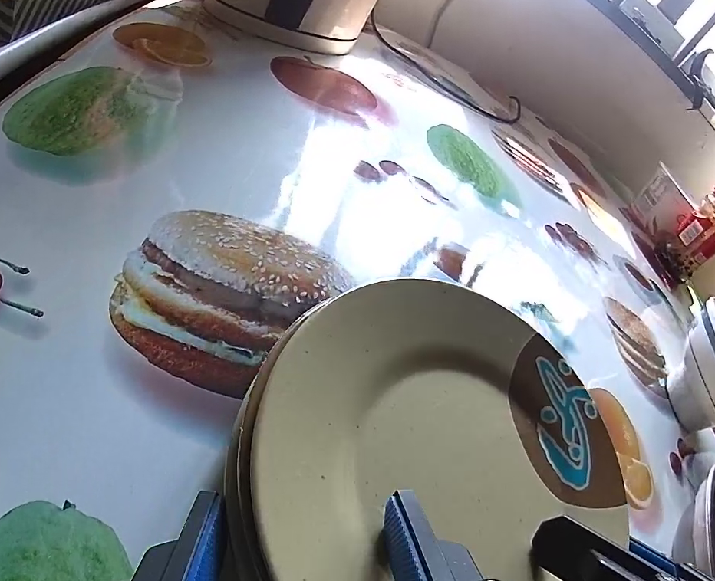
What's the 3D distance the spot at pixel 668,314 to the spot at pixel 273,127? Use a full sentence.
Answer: The direct distance between the spot at pixel 668,314 and the spot at pixel 273,127 works out to 42.2 centimetres.
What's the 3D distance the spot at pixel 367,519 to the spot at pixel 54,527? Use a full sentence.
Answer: The direct distance between the spot at pixel 367,519 and the spot at pixel 54,527 works out to 8.6 centimetres.
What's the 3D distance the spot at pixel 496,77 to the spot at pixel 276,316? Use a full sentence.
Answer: The direct distance between the spot at pixel 496,77 and the spot at pixel 276,316 works out to 60.5 centimetres.
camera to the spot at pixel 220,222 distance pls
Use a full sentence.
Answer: In camera coordinates, the spot at pixel 220,222 has a depth of 18.9 centimetres.
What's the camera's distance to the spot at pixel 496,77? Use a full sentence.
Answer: As far as I can tell, the spot at pixel 496,77 is 62.3 centimetres from the camera.
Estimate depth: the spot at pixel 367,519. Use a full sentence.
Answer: The depth of the spot at pixel 367,519 is 11.4 centimetres.
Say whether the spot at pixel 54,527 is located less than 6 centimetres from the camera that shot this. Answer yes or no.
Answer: No.
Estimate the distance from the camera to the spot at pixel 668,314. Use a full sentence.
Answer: Relative to the camera, the spot at pixel 668,314 sits at a depth of 42.0 centimetres.
